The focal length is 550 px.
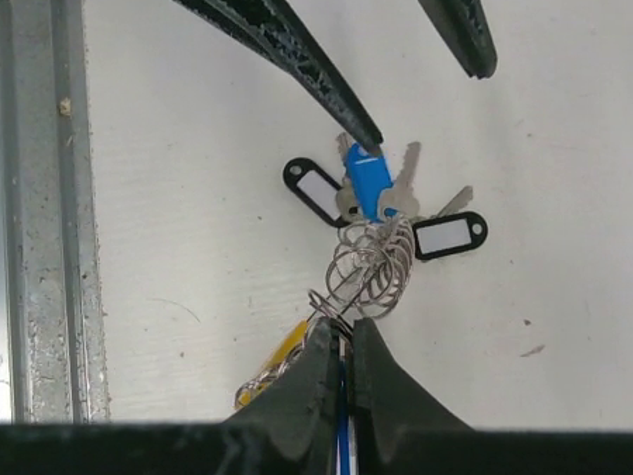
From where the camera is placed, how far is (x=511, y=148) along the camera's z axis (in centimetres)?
31.8

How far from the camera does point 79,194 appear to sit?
0.32m

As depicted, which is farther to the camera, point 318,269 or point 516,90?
point 516,90

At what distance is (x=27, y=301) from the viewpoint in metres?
0.30

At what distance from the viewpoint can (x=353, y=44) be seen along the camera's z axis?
330mm

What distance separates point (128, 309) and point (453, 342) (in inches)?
7.01

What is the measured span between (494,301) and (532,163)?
85mm

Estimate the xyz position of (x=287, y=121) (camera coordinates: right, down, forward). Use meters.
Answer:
(-0.016, -0.067, 0.321)

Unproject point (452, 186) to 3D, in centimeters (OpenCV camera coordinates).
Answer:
(7.9, -3.0, 31.4)

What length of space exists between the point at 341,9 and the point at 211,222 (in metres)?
0.15

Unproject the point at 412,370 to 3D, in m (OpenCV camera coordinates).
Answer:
(0.053, 0.073, 0.294)

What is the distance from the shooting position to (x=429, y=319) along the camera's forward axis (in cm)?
29.9

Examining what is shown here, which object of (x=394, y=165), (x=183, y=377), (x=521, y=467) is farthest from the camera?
(x=394, y=165)

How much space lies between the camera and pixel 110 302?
30.1cm

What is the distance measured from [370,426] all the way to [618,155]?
307mm

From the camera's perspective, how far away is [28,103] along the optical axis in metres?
0.33

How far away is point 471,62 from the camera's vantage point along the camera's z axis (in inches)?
4.64

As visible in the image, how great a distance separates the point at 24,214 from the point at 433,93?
24.3 cm

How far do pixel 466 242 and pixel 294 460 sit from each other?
0.916 ft

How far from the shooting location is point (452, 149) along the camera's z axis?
318 millimetres

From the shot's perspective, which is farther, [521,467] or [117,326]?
[117,326]

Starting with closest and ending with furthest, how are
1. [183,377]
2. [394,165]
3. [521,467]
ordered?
[521,467]
[183,377]
[394,165]
